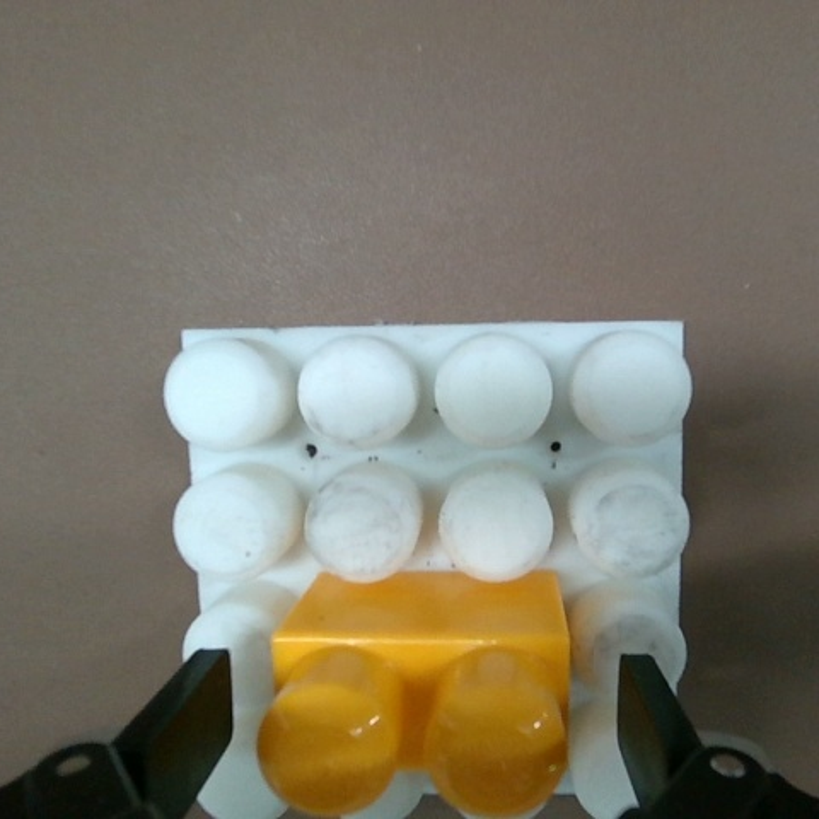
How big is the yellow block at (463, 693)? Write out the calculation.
Real span ≈ 6.1 cm
Edge pixels: (278, 693), (567, 693)
Span in the image = 567 - 278 = 289 px
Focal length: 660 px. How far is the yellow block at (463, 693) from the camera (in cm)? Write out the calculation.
Depth = focal length * real span / span in the image = 660 * 6.1 / 289 = 13.9 cm
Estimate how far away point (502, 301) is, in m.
0.171
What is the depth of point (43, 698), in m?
0.188
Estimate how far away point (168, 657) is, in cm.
18.5
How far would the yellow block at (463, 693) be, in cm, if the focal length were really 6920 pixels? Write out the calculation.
Depth = focal length * real span / span in the image = 6920 * 6.1 / 289 = 146.1 cm
